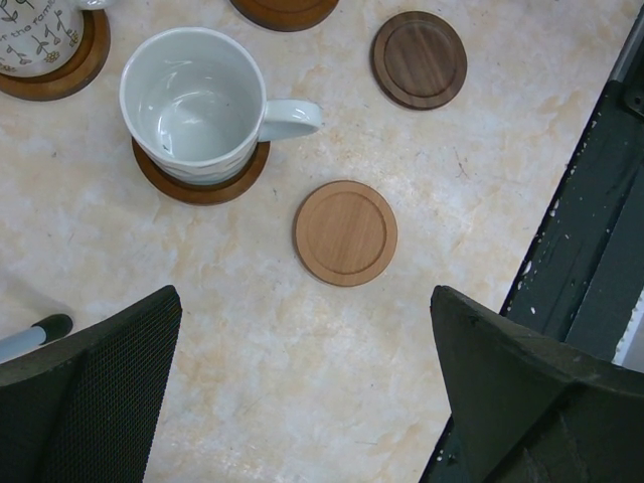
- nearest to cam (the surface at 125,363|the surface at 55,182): The surface at 125,363.
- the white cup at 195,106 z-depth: 13.5 inches.
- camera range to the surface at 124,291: 13.4 inches.
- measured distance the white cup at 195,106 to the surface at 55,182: 4.9 inches.
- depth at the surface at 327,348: 14.5 inches.
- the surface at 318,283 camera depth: 14.6 inches.
